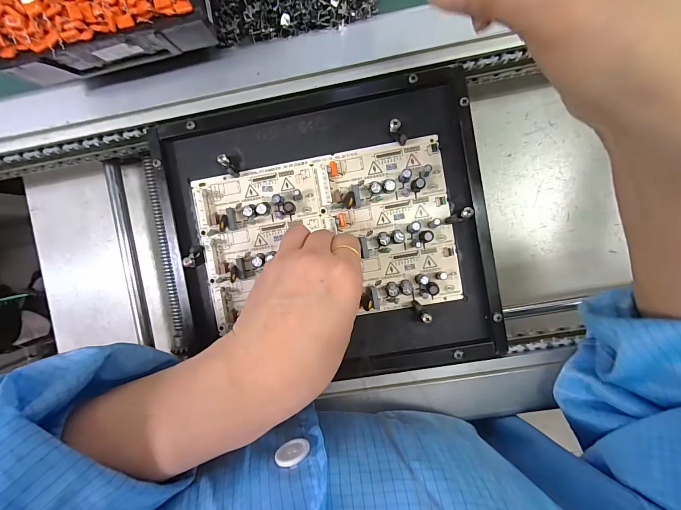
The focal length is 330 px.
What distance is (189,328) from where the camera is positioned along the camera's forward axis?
28.1 cm

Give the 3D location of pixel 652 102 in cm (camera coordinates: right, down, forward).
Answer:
(12.3, -6.0, 13.4)

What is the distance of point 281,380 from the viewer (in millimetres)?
176

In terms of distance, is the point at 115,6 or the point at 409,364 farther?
the point at 409,364

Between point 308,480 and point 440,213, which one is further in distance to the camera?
point 440,213

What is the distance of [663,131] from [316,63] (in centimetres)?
22.4

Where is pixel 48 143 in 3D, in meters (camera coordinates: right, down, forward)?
(-0.259, -0.099, 0.288)

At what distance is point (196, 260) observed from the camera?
0.284 meters

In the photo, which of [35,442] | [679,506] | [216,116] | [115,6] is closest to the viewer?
[35,442]

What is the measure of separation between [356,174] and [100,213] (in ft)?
1.084

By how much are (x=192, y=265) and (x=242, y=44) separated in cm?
18.9

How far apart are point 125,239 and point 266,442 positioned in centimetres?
28.4

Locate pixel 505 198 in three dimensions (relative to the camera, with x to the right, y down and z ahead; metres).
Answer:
(0.185, -0.063, 0.378)

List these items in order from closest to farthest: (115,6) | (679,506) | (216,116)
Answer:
(679,506), (115,6), (216,116)

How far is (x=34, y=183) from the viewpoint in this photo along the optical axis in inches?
15.54

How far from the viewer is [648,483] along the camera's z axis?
0.598 ft

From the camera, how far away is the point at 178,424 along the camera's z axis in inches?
6.83

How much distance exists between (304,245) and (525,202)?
0.951 ft

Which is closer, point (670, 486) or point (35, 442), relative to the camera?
point (35, 442)

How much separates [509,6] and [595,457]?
0.864 ft

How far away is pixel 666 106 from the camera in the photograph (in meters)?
0.134

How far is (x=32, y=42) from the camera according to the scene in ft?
0.695

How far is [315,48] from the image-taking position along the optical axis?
0.875ft
